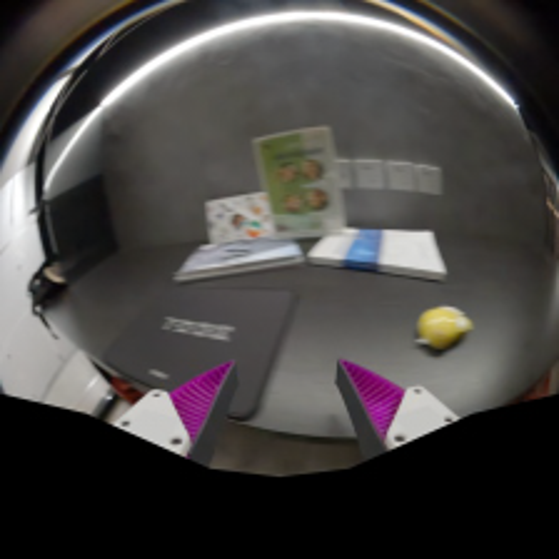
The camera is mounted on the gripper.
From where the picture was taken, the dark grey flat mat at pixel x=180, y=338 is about 30 cm away.
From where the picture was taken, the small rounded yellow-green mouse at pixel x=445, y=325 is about 21 cm away.
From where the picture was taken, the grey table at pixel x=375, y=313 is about 31 cm away.
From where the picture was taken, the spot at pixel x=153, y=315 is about 37 cm away.
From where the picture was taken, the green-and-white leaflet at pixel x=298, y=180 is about 55 cm away.
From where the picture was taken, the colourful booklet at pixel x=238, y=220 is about 68 cm away.
